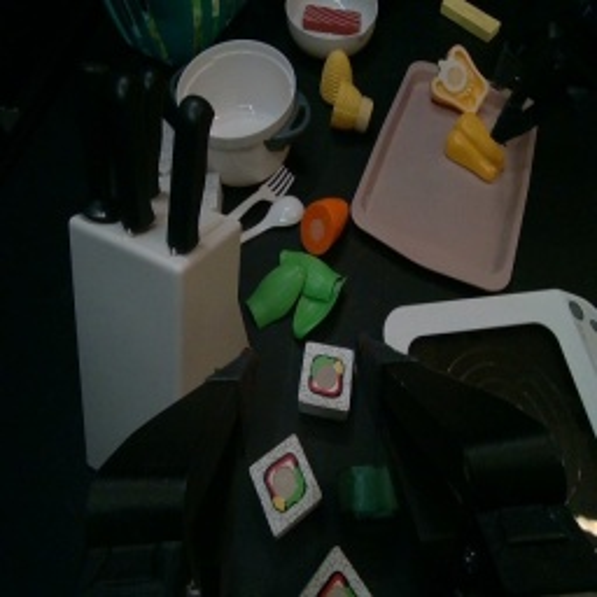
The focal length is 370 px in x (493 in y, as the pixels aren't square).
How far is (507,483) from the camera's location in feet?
0.233

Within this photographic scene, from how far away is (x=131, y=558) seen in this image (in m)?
0.068

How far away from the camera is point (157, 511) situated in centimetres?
6.9

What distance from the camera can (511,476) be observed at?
0.234 ft

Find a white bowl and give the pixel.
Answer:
(234, 94)

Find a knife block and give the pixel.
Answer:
[152, 292]

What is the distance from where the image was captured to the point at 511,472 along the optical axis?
71 mm

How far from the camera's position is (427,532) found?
0.101m
